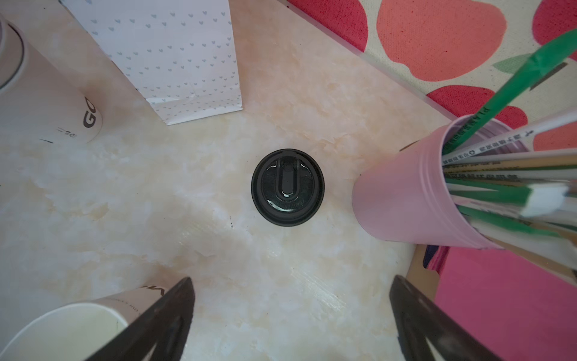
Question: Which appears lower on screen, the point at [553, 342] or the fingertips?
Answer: the point at [553, 342]

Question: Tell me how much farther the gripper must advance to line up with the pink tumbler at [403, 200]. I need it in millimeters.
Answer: 117mm

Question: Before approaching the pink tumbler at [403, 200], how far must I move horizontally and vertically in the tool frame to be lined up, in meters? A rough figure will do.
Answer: 0.12m to the right and 0.03m down

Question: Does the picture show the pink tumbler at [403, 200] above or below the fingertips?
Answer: above

